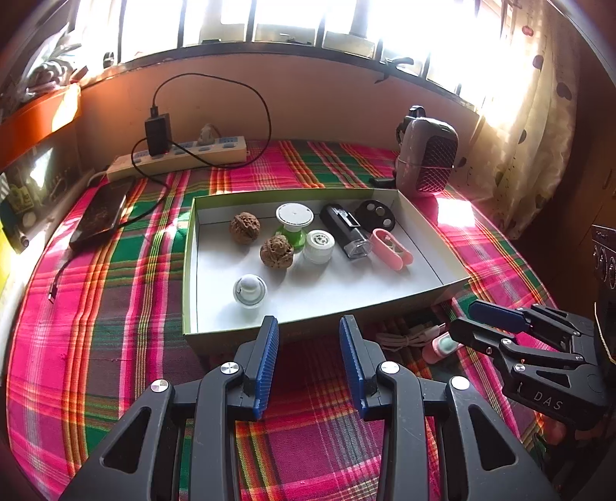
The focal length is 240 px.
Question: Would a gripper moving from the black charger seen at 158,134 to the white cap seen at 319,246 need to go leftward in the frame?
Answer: No.

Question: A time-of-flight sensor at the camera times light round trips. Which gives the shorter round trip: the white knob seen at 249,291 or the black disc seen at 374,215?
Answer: The white knob.

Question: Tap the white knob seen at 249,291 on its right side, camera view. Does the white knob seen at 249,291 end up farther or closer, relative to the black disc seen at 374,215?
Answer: Farther.

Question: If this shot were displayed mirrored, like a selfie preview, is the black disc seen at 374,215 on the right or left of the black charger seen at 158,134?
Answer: Left.

